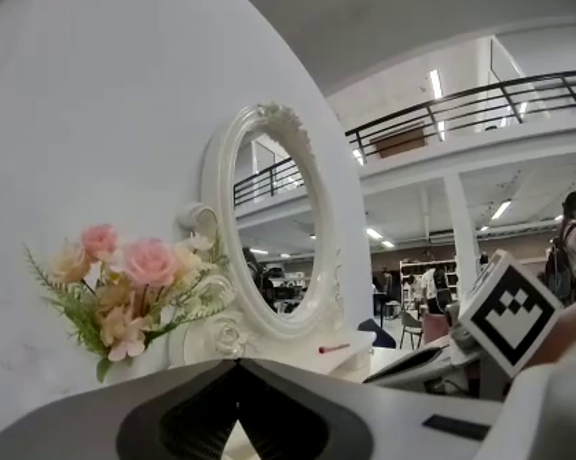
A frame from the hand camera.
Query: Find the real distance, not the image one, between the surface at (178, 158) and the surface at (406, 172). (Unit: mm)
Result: 3746 millimeters
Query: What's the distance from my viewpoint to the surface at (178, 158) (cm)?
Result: 36.8 centimeters
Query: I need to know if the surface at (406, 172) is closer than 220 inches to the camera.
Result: Yes
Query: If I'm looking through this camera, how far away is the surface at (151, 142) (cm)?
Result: 32.5 centimeters
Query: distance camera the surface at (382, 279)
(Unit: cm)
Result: 603.6 centimeters
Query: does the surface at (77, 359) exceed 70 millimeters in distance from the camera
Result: Yes
